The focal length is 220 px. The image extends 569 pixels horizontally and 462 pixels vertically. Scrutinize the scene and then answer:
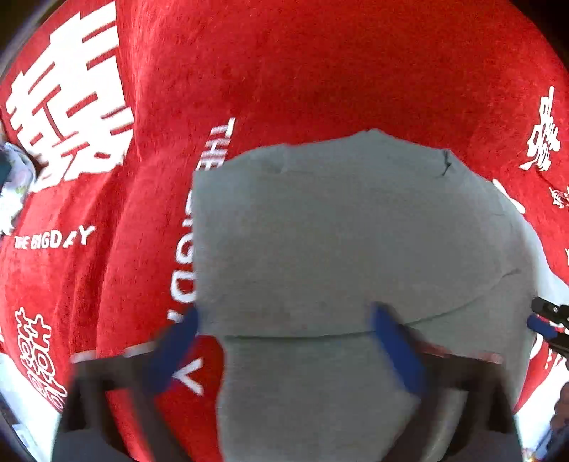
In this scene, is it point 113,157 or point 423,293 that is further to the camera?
point 113,157

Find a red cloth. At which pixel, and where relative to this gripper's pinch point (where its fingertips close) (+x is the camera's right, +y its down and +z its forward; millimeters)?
(284, 71), offset (-2, -211, 45)

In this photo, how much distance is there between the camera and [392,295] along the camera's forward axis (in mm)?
165

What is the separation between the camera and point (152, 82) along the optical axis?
0.558 ft

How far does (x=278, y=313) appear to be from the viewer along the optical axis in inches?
6.16

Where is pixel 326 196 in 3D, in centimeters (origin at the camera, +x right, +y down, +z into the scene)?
(3.7, -4.2, 19.5)

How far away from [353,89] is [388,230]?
15.6 cm

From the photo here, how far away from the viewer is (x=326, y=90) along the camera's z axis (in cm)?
19.3

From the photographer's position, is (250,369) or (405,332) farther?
(250,369)

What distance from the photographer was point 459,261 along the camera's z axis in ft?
0.581

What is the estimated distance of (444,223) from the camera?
0.192m

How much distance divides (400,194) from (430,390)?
19.4 cm

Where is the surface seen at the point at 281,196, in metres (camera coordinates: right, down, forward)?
(-0.005, -0.041, 0.193)

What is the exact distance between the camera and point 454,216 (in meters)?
0.195

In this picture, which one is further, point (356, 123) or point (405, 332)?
point (356, 123)

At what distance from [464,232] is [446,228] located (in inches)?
1.23

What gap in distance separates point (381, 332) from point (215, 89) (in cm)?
27.4

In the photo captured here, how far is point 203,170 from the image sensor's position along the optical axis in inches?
7.94
